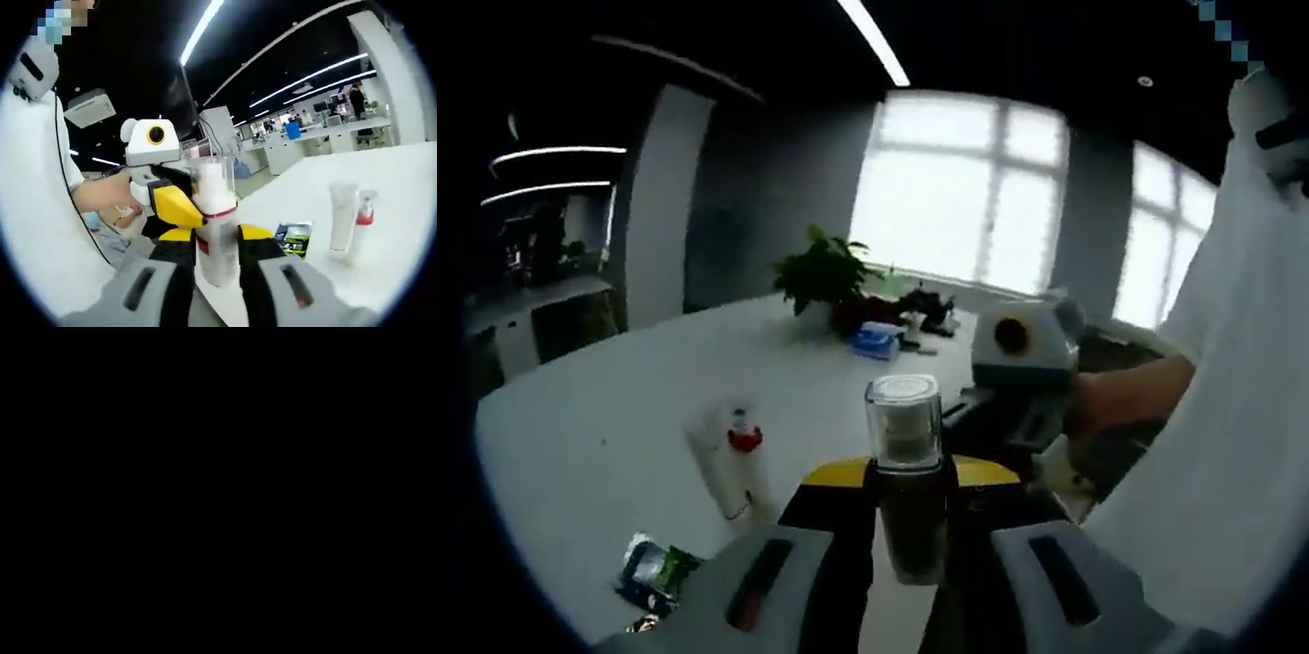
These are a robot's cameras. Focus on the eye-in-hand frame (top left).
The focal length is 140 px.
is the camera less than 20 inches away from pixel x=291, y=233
Yes
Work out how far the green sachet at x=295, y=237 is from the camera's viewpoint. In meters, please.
Around 0.323 meters
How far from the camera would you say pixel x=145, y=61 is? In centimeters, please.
Around 164.9 centimeters
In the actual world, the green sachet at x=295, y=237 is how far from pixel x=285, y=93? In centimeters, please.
Around 557.5 centimeters
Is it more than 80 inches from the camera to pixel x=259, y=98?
Yes
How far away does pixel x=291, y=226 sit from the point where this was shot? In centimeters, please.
Around 37.7 centimeters
